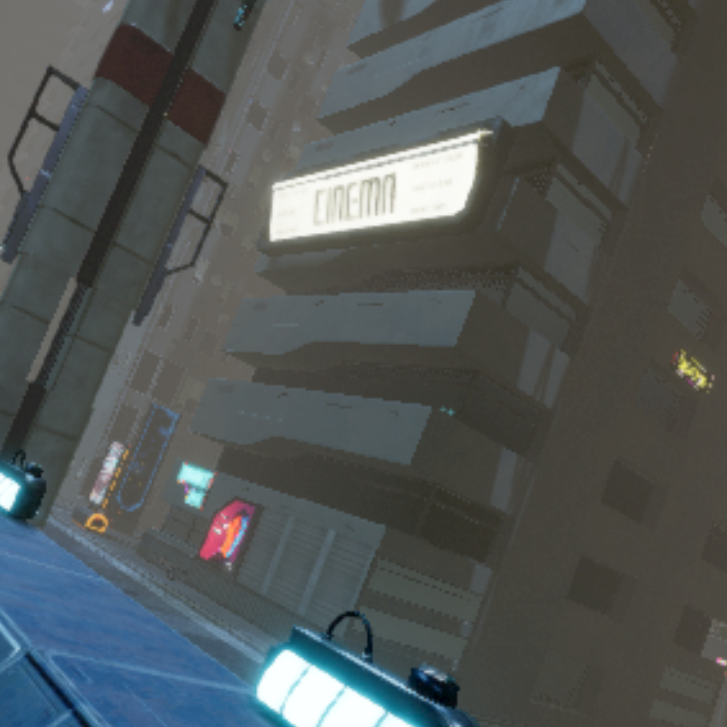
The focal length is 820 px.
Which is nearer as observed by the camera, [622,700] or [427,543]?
[427,543]

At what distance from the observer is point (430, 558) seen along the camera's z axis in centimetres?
1927

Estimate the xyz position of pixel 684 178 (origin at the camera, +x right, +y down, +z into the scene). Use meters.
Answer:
(9.35, -5.21, 24.20)

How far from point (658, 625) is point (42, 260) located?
2061cm

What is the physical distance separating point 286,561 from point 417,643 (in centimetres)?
402

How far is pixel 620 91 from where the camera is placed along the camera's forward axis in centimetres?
2310

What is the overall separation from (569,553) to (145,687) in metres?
20.3

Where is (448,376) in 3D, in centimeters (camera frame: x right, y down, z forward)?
(225, 43, 2136)

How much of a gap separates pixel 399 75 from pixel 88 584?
2444cm

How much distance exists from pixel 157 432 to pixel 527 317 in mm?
19127

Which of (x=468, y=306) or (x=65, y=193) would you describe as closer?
(x=65, y=193)

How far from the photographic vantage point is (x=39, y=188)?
50.3 ft

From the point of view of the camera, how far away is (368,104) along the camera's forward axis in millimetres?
28546

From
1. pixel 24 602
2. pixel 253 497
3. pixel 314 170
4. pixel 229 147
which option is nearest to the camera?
pixel 24 602

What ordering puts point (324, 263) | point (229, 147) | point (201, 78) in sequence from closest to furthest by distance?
point (201, 78) < point (324, 263) < point (229, 147)

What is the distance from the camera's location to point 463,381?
2080cm

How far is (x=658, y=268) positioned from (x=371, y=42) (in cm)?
1370

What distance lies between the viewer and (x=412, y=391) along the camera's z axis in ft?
72.9

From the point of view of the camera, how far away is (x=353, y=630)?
18096 millimetres

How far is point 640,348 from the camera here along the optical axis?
77.1 ft

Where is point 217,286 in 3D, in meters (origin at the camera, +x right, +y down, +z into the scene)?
(-7.71, -3.84, 45.75)

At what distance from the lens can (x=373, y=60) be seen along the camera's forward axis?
29.4 m

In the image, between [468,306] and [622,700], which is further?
[622,700]
